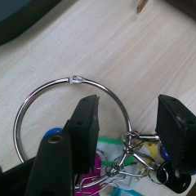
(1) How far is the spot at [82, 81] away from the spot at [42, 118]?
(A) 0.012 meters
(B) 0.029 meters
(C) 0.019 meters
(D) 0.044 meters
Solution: D
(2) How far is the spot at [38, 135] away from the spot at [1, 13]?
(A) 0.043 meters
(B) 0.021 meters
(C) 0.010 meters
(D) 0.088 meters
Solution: D
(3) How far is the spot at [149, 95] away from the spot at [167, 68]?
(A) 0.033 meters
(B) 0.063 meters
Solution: A
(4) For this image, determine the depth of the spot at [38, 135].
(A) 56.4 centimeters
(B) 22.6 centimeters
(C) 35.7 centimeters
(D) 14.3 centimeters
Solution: D
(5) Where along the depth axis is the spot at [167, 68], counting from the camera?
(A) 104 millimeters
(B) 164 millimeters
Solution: B
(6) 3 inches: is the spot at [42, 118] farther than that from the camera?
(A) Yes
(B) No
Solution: A
